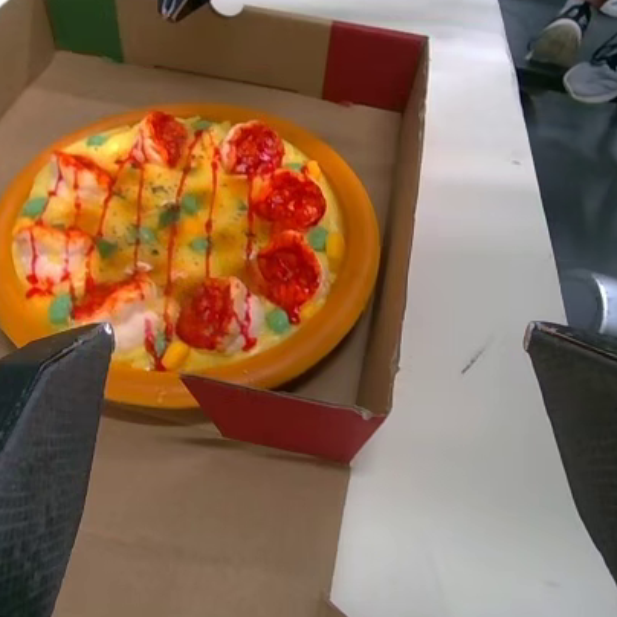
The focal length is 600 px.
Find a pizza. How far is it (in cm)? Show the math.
Location: (191, 232)
Endpoints: (25, 295), (332, 187)
Apparent span = √((332 - 25)² + (295 - 187)²) = 325 px
True span ≈ 13.9 cm
Distance from the camera = focal length × true span / apparent span = 600 × 13.9 / 325 = 25.7 cm
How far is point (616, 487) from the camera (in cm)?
7.6
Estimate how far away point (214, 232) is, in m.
0.26
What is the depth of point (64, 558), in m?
0.08
